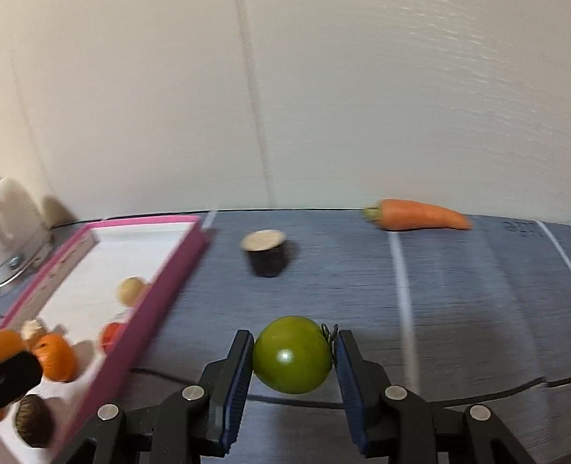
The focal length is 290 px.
(1) Which is the closer of the two, the point at [497, 367] or the point at [76, 365]?
Solution: point at [497, 367]
(2) Which one is farther, camera-wise: the point at [397, 190] or the point at [161, 322]?
Solution: point at [397, 190]
(3) What distance is the point at [514, 105] from the camera at in inches?
Solution: 7.7
(4) Please estimate how far the point at [514, 105] lies from the point at [497, 367]. (in inches)
Solution: 9.4
